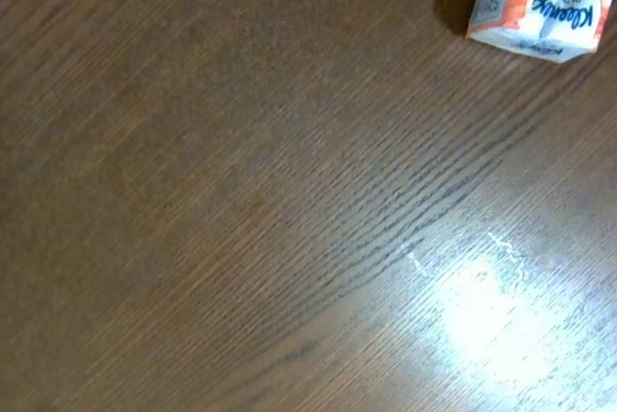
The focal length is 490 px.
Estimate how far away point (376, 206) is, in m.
0.240
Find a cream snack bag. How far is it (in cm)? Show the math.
Pixel: (545, 27)
Opposite edges: (469, 30), (601, 30)
Size in pixels = 601 - 469 = 132 px
True size ≈ 5.4 cm
Depth = focal length * true size / size in pixels = 490 * 5.4 / 132 = 20.0 cm
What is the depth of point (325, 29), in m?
0.217
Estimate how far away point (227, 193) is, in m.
0.223
